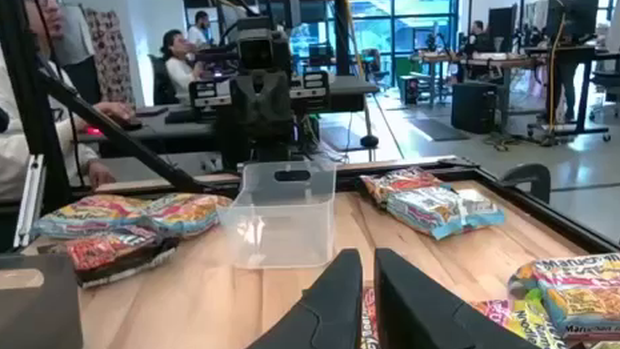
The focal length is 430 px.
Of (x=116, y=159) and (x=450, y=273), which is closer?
(x=450, y=273)

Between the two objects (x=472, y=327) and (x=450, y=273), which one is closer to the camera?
(x=472, y=327)

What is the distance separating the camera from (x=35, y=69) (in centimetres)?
66.7

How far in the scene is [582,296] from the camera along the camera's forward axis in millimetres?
358

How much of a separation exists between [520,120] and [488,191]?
477.4 cm

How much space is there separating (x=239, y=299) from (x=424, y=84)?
5.511 metres

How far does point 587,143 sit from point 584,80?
625 millimetres

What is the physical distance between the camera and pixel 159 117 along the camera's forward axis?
1283 mm

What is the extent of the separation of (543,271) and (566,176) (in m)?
3.396

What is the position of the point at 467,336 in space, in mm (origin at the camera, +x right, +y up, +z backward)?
(23, -24, -61)

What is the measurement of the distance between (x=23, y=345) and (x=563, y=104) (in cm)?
494.1

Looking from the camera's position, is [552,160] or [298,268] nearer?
[298,268]

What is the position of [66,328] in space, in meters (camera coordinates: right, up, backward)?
(-0.199, -0.126, -0.355)

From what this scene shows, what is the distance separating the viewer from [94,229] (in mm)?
632

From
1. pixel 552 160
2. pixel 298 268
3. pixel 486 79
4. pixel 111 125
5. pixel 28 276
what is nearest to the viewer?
pixel 28 276

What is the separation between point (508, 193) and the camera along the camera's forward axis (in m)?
0.678

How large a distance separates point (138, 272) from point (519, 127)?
5.048 m

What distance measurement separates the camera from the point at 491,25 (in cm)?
475.9

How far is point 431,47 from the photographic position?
520.1cm

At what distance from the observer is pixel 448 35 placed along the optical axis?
5.252m

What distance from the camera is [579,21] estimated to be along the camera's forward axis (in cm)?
397.2

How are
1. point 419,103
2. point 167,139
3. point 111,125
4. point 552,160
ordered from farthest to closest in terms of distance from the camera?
point 419,103 > point 552,160 > point 167,139 > point 111,125

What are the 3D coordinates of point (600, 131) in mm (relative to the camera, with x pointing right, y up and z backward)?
(3000, 447, -4304)
